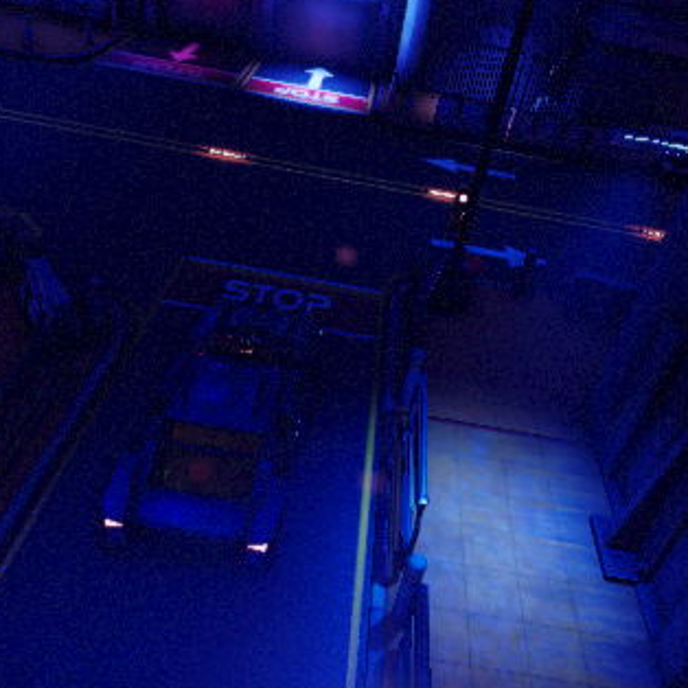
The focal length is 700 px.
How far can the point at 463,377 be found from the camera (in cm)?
1253

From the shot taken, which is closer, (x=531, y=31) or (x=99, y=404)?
(x=99, y=404)

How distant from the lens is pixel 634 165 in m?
24.1

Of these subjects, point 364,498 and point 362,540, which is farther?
point 364,498

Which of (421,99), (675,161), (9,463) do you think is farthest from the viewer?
(421,99)

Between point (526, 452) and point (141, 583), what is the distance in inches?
241

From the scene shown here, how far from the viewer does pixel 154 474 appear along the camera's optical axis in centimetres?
808

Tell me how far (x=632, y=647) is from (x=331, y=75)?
24418mm

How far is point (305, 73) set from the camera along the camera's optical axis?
27529 mm

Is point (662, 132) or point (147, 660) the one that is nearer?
point (662, 132)

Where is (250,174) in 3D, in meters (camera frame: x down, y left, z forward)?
(-4.53, 2.47, 18.85)

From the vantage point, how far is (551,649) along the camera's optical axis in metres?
8.33

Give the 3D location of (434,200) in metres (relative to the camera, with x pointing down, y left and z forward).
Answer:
(-3.96, -2.52, 19.35)

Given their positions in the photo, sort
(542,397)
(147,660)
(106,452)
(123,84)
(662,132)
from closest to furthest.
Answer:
(662,132)
(147,660)
(106,452)
(542,397)
(123,84)

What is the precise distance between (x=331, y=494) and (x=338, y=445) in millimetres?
1016

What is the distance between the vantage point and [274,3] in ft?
92.1

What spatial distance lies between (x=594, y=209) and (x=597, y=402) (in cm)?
1081

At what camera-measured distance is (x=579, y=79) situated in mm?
24836

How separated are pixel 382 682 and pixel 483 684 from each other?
1161 mm

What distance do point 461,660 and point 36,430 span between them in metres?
6.45

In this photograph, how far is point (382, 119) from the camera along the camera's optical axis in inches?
954

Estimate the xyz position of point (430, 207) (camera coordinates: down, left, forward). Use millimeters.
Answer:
(-3696, -2353, 18943)

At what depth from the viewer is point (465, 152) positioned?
22992 mm
